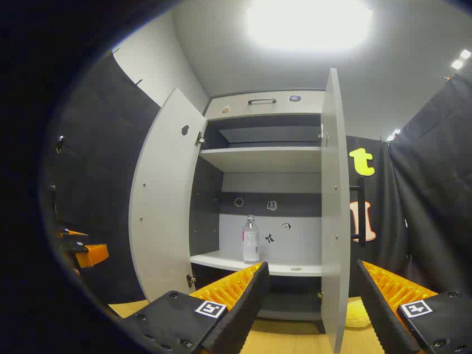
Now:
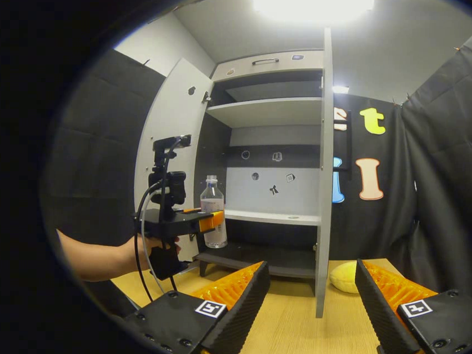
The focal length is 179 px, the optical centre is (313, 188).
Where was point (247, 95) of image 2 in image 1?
[241, 137]
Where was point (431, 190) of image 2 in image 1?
[422, 227]
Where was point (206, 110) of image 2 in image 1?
[200, 153]
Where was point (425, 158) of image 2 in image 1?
[414, 196]
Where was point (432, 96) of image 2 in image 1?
[420, 132]
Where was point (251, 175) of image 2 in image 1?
[245, 224]
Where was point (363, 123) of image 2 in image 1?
[353, 164]
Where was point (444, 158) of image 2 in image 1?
[434, 195]
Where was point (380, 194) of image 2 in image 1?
[372, 235]
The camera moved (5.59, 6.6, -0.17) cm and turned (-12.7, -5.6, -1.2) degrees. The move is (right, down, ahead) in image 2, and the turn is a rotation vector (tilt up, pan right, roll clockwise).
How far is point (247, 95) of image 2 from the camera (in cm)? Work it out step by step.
In image 1: (241, 137)
Lens distortion: too large to triangulate
Depth ≈ 68.4 cm
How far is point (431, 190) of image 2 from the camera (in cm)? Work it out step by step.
In image 1: (422, 227)
Lens distortion: too large to triangulate
Depth ≈ 89.4 cm
